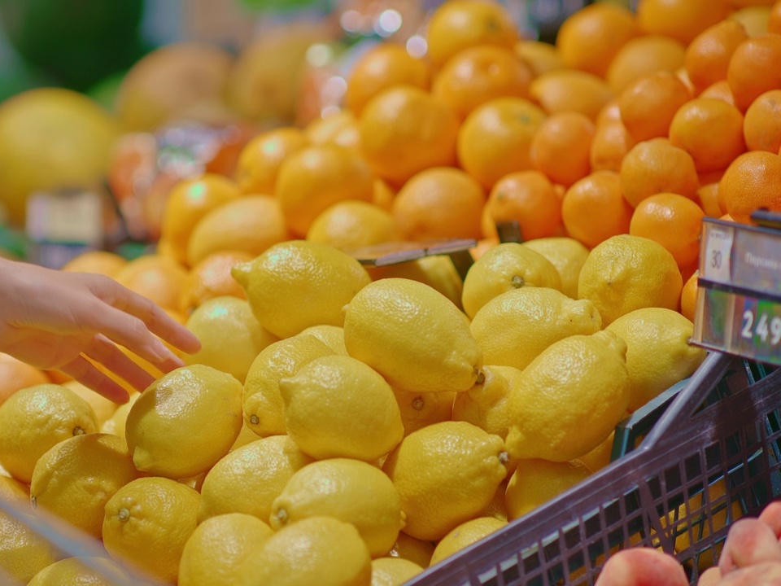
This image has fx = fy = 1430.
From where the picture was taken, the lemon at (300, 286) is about 92 cm away.
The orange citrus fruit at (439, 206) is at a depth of 112 cm.
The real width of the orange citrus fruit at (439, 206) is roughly 7 cm.
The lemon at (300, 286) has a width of 6 cm.
